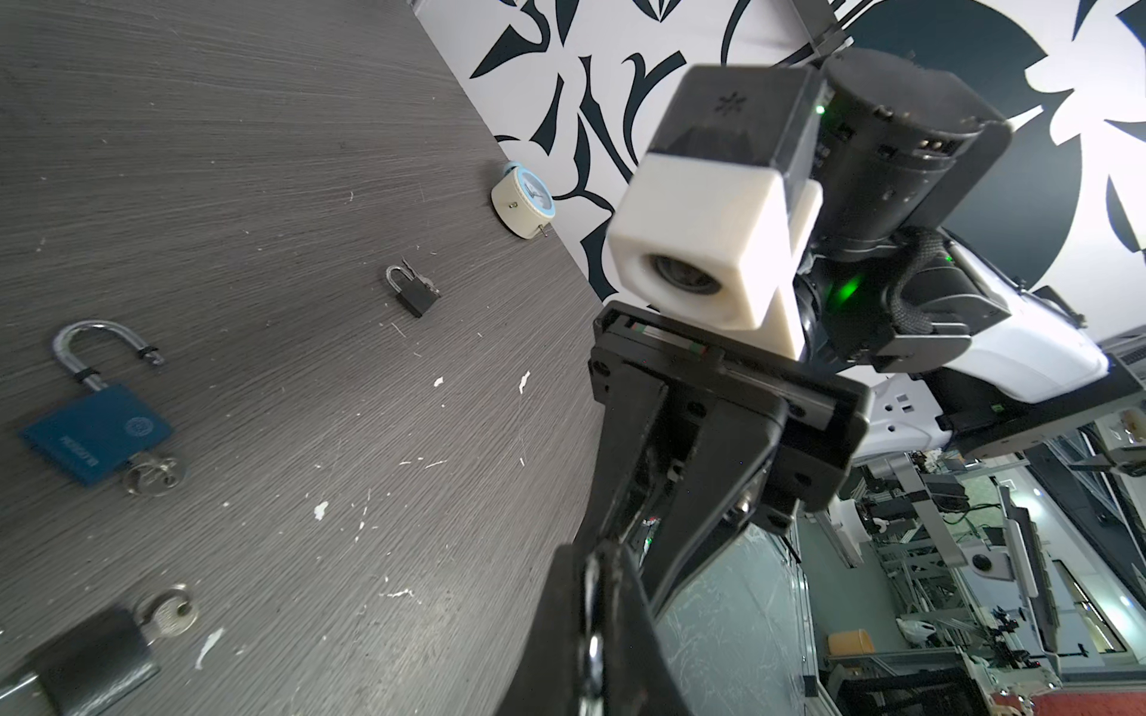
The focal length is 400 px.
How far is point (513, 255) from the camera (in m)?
0.561
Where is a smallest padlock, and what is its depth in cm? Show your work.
Location: (419, 294)
Edges: (390, 266), (430, 306)
Span in pixels = √((430 − 390)² + (306 − 266)²) = 57 px
Real span ≈ 5.4 cm
Depth = focal length × real span ÷ span in pixels = 400 × 5.4 ÷ 57 = 37.9 cm
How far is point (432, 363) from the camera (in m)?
0.383
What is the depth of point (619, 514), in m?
0.129
